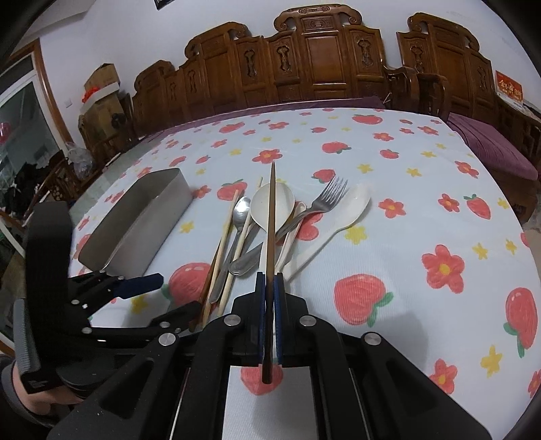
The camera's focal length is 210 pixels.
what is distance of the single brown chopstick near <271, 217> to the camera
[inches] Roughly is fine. approximately 7 in
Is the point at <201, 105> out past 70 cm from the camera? yes
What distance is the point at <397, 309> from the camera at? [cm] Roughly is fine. approximately 14 cm
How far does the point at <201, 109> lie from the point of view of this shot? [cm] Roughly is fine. approximately 131 cm
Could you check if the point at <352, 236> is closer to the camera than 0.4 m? yes
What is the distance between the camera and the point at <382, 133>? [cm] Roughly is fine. approximately 36 cm
